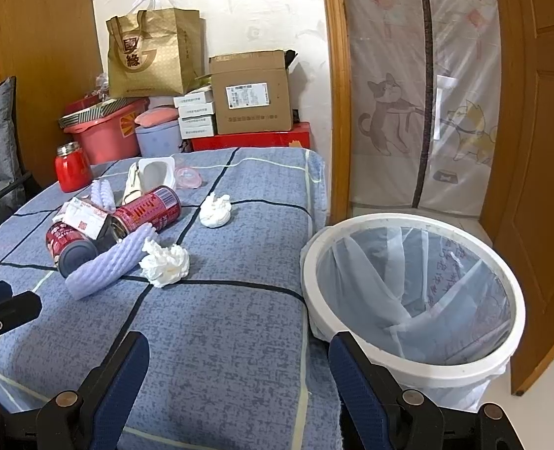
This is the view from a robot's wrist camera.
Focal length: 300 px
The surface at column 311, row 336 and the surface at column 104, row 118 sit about 97cm from each other.
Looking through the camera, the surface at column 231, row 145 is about 98cm away.
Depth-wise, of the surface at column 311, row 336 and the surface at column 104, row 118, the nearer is the surface at column 311, row 336.
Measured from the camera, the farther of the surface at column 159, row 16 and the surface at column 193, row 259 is the surface at column 159, row 16.
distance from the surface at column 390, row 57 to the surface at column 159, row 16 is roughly 94cm
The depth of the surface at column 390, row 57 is 112cm.
